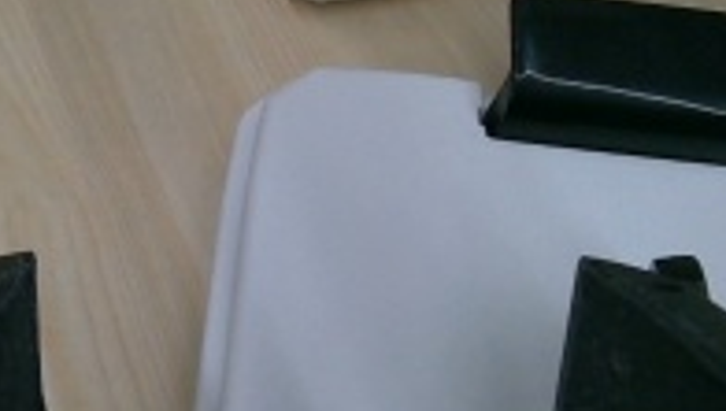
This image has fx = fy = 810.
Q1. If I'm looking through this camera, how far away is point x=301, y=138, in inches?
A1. 7.3 in.

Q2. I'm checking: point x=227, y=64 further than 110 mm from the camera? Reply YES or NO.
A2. YES.

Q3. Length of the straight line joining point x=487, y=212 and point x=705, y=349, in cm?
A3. 9.6 cm.

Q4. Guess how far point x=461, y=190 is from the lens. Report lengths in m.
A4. 0.186 m.

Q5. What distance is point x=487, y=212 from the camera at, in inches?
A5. 7.2 in.

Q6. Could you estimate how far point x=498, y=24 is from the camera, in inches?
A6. 9.9 in.

